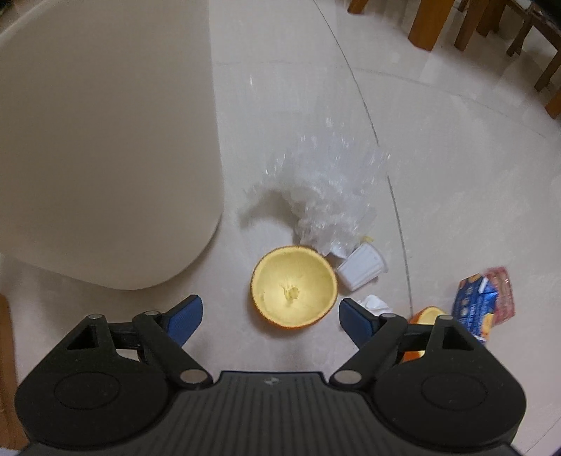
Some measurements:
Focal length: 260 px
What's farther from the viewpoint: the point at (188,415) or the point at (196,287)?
My answer is the point at (196,287).
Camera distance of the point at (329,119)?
Its depth is about 0.350m.
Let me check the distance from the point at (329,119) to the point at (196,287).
Roughly 0.296m in a straight line.
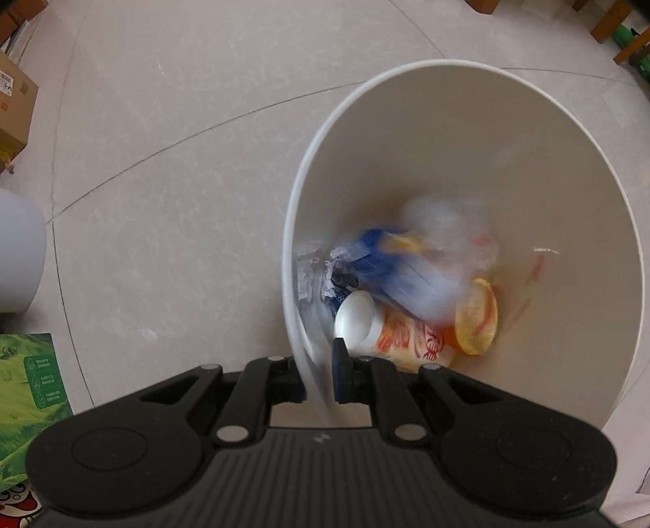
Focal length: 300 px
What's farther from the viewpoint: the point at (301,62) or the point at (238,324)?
My answer is the point at (301,62).
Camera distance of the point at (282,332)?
Its depth is about 0.362m.
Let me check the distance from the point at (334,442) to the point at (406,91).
Roughly 0.155m in a straight line.
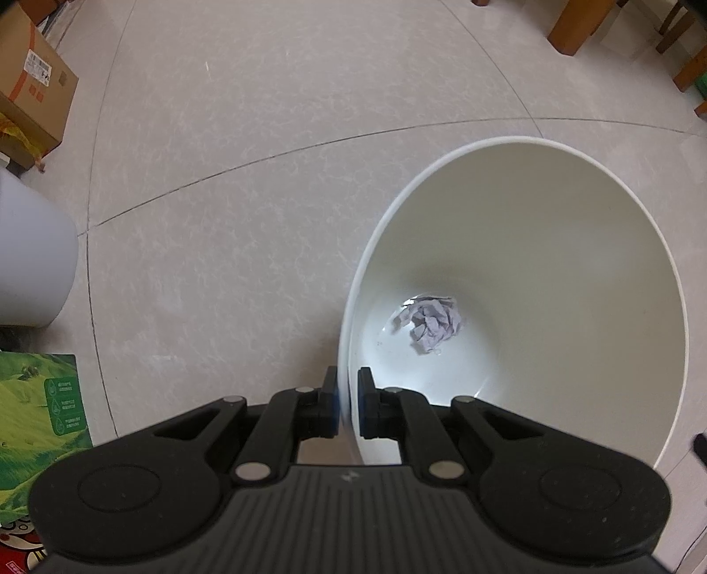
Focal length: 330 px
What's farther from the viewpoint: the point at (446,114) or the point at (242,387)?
My answer is the point at (446,114).
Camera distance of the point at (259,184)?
Its depth is about 0.419m.
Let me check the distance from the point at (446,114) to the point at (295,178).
Roughly 0.261m in a straight line.
